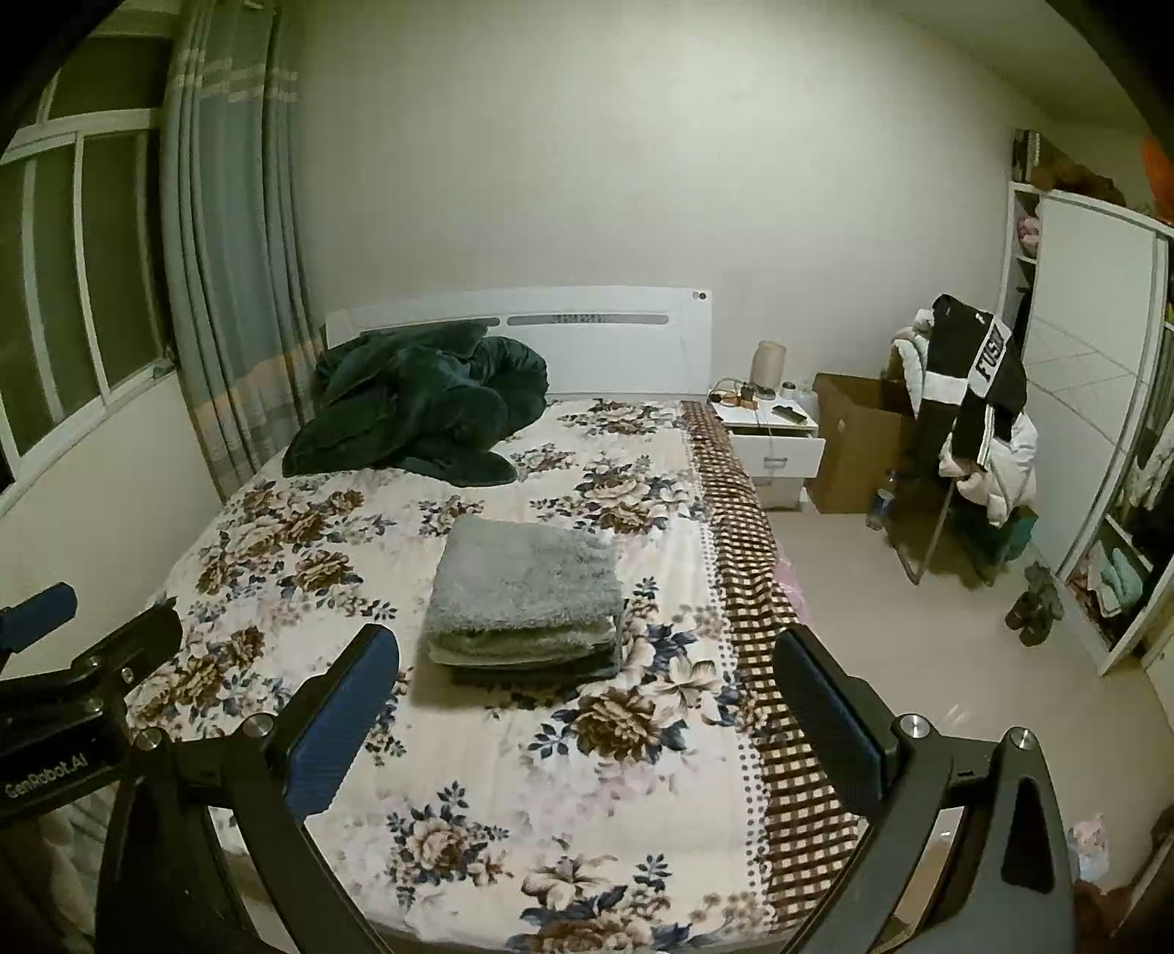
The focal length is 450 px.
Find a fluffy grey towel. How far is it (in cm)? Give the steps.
Pixel: (519, 594)
Edges: (433, 587), (620, 610)
Size in pixels = sqrt((620 - 433)^2 + (610 - 587)^2) = 188 px
Real size: about 29.7 cm
Distance = focal length * real size / size in pixels = 450 * 29.7 / 188 = 71.1 cm
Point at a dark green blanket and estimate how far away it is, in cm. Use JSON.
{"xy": [425, 398], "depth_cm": 134.1}
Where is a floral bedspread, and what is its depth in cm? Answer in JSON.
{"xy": [588, 816], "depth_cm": 58.5}
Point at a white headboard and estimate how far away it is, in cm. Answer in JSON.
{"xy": [605, 339], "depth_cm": 192.0}
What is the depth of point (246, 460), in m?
1.501
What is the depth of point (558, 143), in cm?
148.3
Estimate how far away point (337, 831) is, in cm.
51.1
